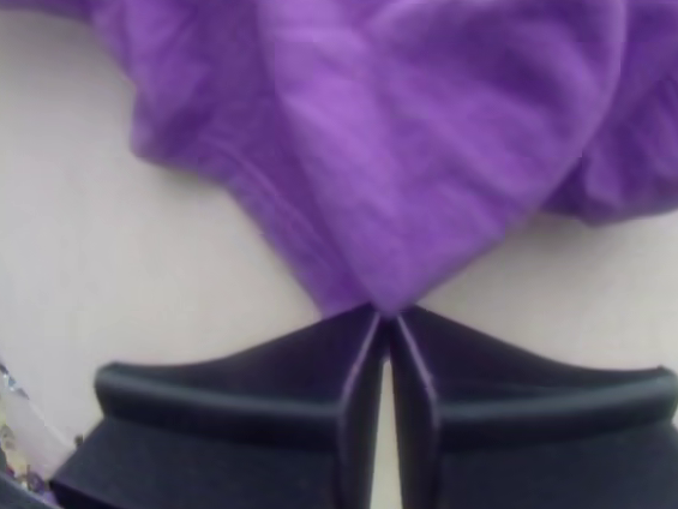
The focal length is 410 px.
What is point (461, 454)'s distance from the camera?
0.039 meters

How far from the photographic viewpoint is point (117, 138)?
0.619 ft

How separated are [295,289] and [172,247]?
0.069 m

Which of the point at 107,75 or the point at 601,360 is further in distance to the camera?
the point at 107,75

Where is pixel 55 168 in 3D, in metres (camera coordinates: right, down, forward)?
(-0.185, -0.047, 0.216)

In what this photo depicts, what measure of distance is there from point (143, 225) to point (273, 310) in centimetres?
8.2

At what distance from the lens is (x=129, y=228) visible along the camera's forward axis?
19.9 cm

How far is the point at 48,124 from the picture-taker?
8.33 inches

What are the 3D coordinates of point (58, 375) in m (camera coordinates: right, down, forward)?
(-0.246, 0.112, 0.287)

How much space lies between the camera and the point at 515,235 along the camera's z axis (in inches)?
5.27

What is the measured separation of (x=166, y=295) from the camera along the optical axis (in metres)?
0.201

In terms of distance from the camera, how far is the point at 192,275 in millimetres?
190

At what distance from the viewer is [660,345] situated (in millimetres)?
124

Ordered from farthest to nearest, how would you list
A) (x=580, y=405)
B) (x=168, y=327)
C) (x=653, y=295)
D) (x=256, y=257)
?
1. (x=168, y=327)
2. (x=256, y=257)
3. (x=653, y=295)
4. (x=580, y=405)

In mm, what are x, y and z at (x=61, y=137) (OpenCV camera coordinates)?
(-177, -65, 208)

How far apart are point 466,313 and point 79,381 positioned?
294 millimetres

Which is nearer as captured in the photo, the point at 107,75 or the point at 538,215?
the point at 538,215

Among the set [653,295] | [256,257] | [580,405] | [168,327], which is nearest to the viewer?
[580,405]

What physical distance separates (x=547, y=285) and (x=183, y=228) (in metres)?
0.158

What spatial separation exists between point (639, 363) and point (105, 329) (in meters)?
0.287

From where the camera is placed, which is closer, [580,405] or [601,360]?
[580,405]

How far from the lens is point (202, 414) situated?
41 millimetres

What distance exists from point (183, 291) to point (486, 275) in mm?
141
